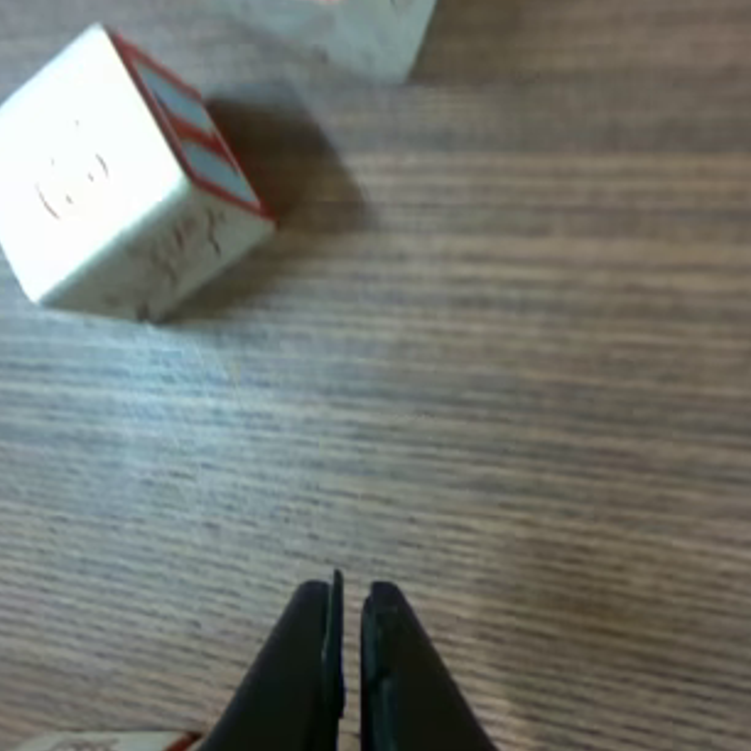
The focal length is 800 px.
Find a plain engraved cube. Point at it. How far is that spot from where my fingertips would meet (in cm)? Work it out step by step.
Where the fingertips would meet: pixel (348, 619), depth ≈ 9.5 cm
Plain engraved cube: pixel (121, 204), depth ≈ 11.0 cm
Forward = object depth − fingertip depth = 11.0 − 9.5 = 1.5 cm
Right of the fingertips ≈ -3.2 cm
Down from the fingertips ≈ -5.2 cm
Distance = √(forward² + right² + down²) = √(1.5² + (-3.2)² + (-5.2)²) = 6.3 cm
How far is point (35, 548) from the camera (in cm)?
14.6
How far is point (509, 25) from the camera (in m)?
0.13
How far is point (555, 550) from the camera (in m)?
0.12
